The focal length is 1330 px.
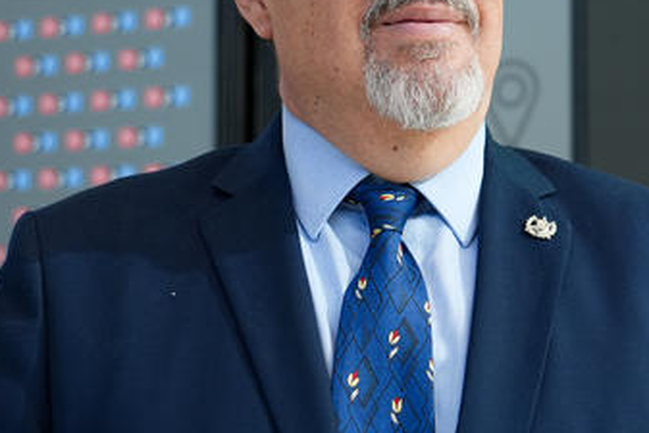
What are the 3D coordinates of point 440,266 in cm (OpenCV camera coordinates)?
(12, 5, 135)

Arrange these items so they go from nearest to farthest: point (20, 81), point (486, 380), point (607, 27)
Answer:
point (486, 380)
point (607, 27)
point (20, 81)

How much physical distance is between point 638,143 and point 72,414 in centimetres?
349

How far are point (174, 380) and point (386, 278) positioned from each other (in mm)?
229

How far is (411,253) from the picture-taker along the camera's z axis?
1.35 m

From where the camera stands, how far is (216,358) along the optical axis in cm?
127

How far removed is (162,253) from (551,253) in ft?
1.28

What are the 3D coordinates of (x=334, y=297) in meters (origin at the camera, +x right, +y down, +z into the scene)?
(0.01, 0.08, 1.35)

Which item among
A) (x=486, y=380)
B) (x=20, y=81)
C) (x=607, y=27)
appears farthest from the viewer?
(x=20, y=81)

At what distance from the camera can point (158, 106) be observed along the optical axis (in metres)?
5.22

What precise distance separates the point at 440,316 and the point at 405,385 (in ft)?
0.32

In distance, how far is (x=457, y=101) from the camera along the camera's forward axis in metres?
1.38

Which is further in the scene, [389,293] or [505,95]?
[505,95]

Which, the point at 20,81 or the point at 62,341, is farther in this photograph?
the point at 20,81

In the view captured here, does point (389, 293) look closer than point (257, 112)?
Yes

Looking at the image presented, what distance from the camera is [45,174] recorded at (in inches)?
211

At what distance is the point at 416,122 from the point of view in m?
1.36

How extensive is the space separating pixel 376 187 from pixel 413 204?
0.04 meters

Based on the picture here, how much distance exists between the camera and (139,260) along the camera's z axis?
134cm

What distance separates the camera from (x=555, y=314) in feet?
4.21

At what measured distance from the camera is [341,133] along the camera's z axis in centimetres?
141

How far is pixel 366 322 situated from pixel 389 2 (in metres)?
0.34

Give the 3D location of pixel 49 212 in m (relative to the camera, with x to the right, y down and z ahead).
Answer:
(-0.28, 0.00, 1.37)
